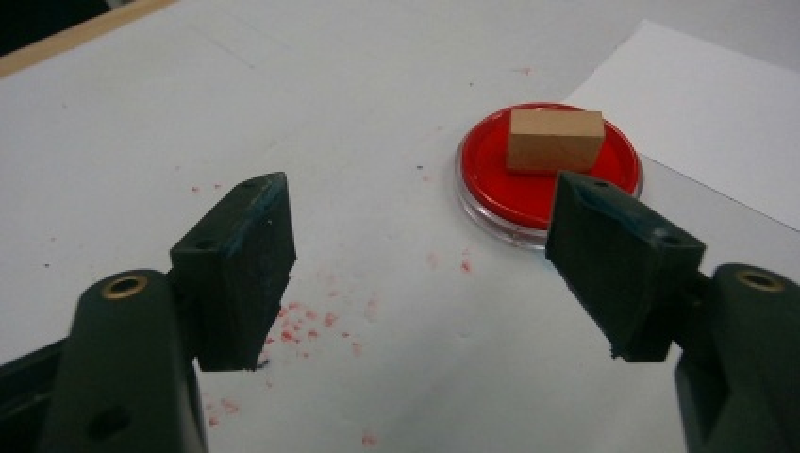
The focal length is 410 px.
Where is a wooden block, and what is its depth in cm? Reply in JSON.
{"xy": [557, 136], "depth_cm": 16.3}
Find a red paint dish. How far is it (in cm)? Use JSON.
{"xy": [506, 199], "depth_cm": 17.2}
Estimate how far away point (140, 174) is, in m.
0.226
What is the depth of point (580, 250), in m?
0.098
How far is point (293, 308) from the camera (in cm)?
16.7
